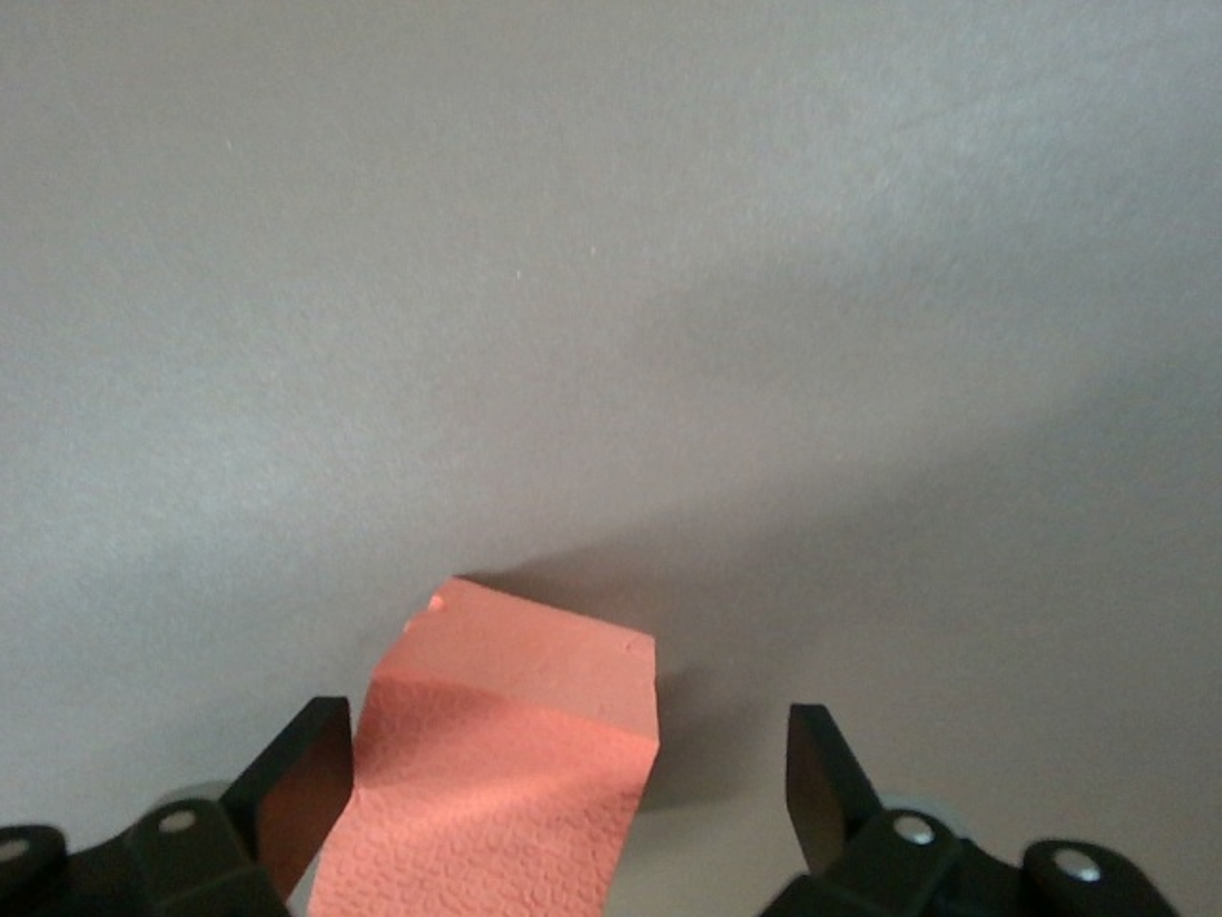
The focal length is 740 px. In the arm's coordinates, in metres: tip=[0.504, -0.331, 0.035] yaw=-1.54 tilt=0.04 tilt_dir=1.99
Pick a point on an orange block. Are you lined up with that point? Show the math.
Orange block: pixel (506, 767)
Spot straight below the gripper: (570, 746)
Error right in the image ≈ -0.011 m
Error up in the image ≈ 0.003 m
Image right, in the arm's axes = (cos(yaw), sin(yaw)) = (cos(-1.54), sin(-1.54)) = (0.031, -1.000)
Image up, in the arm's axes = (-sin(yaw), cos(yaw)) = (1.000, 0.031)
Move = error right × image right + error up × image up = -0.011 × (0.031, -1.000) + 0.003 × (1.000, 0.031) = (0.003, 0.011) m
Goal = tip + move = (0.504, -0.331) + (0.003, 0.011) = (0.507, -0.320) m
Length of the move = √(0.003² + 0.011²) = 0.011 m
Lined up (within 0.02 m)? 0.011 < 0.02, so yes
